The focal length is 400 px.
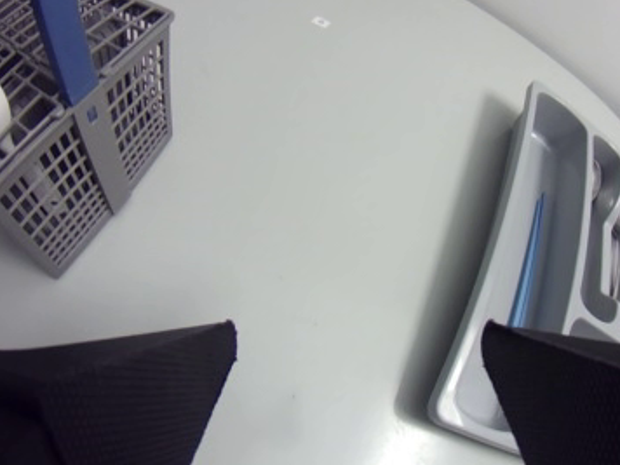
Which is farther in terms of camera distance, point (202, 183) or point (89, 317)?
point (202, 183)

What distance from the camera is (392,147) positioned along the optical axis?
1.126ft

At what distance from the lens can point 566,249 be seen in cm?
29.8

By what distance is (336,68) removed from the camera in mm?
372

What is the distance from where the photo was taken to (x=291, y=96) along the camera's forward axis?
34.2 centimetres

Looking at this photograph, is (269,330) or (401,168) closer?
(269,330)

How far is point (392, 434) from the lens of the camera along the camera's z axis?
0.788ft

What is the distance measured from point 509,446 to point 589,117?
49.9cm

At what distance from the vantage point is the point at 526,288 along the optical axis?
305 millimetres

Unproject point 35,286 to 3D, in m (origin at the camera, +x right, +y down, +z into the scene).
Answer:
(-0.194, 0.037, 0.228)

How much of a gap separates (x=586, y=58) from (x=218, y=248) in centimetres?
63.8

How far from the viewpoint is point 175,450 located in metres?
0.071

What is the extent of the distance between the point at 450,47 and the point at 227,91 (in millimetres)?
291

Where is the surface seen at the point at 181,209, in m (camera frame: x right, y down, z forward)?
(-0.093, -0.016, 0.276)

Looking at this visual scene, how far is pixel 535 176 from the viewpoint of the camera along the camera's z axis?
1.232 ft

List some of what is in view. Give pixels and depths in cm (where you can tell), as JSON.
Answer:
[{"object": "organizer", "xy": [471, 364]}, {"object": "blue utensil", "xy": [526, 263], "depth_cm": 31.8}]

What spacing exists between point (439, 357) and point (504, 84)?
0.360m

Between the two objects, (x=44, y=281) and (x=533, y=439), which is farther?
(x=44, y=281)
